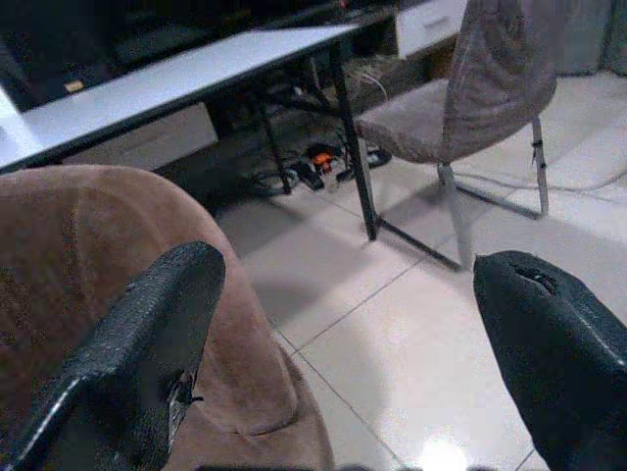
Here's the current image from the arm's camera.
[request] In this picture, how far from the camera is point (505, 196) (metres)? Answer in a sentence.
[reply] The image puts point (505, 196) at a depth of 1.380 m.
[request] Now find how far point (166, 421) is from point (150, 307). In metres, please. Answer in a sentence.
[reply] The distance from point (150, 307) to point (166, 421) is 0.021 m.
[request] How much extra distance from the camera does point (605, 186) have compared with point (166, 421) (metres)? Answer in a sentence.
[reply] Point (605, 186) is farther from the camera than point (166, 421) by 1.211 m.
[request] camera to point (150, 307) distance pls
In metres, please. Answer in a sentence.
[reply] The distance between the lens and point (150, 307) is 0.067 m.
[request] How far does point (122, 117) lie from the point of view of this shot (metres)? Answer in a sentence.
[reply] Point (122, 117) sits 0.791 m from the camera.
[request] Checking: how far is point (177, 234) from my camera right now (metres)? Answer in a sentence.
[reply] From the viewpoint of this photo, point (177, 234) is 0.505 m away.
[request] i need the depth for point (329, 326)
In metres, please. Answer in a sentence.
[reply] Point (329, 326) appears at a camera distance of 1.122 m.
